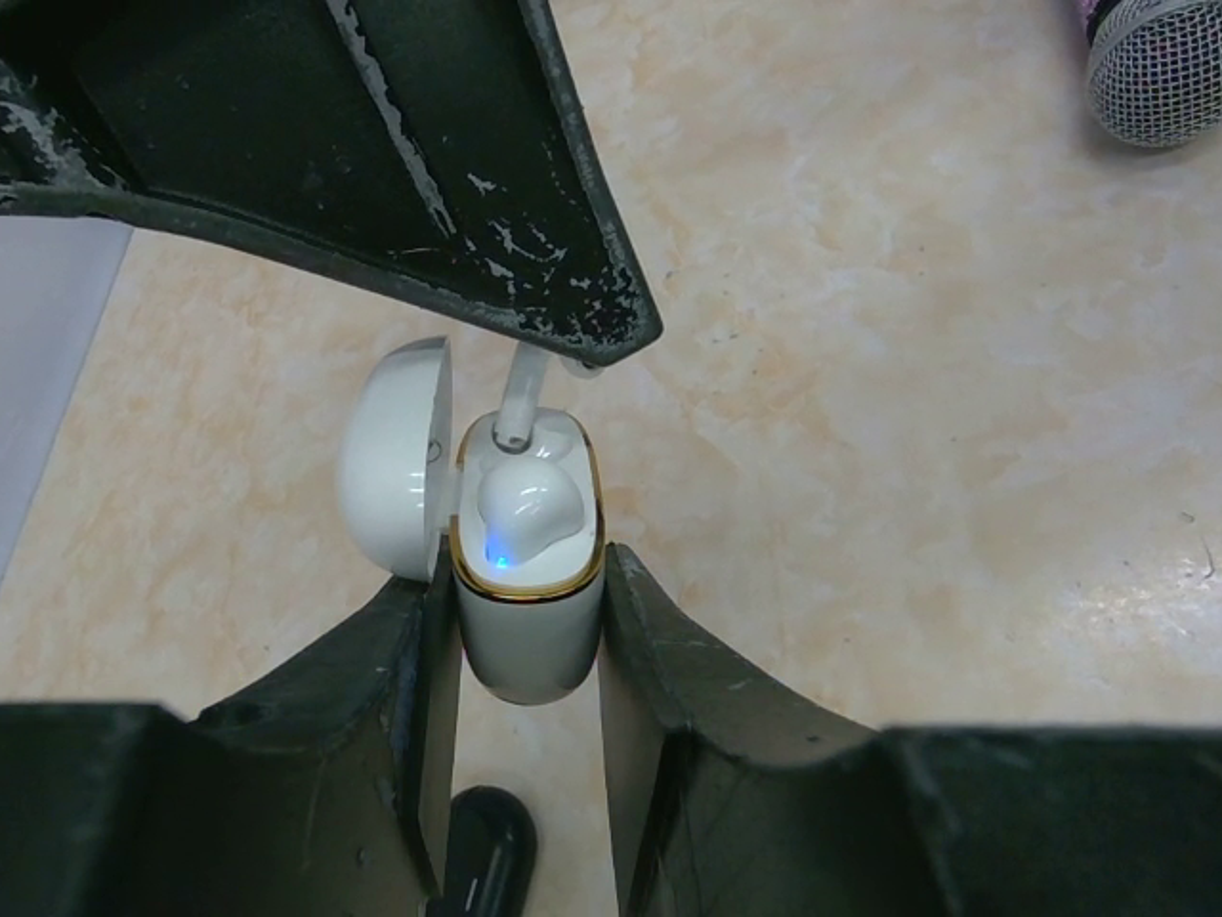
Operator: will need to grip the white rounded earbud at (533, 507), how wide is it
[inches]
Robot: 0.5 in
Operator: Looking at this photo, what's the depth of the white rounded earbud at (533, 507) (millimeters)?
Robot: 116 mm
